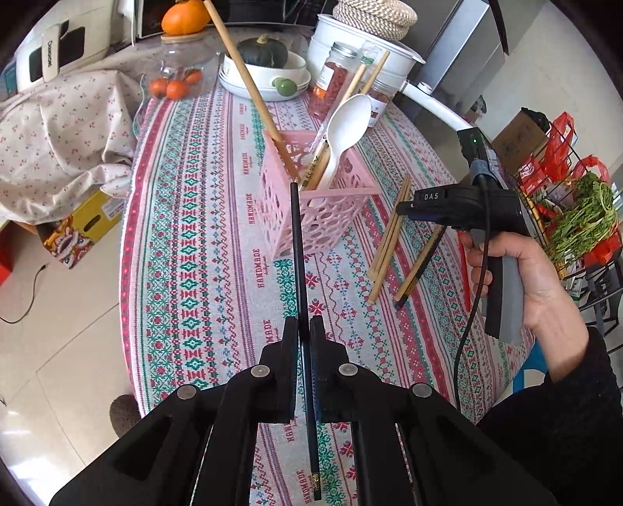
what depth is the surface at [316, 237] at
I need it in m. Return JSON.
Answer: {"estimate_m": 0.22}
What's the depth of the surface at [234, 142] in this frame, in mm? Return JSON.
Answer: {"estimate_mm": 294}
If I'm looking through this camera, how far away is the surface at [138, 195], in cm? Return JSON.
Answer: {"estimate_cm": 22}
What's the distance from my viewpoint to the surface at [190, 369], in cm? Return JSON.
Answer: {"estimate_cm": 17}
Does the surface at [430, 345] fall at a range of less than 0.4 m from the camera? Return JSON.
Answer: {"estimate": true}
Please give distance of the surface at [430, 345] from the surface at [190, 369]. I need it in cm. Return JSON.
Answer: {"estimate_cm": 26}
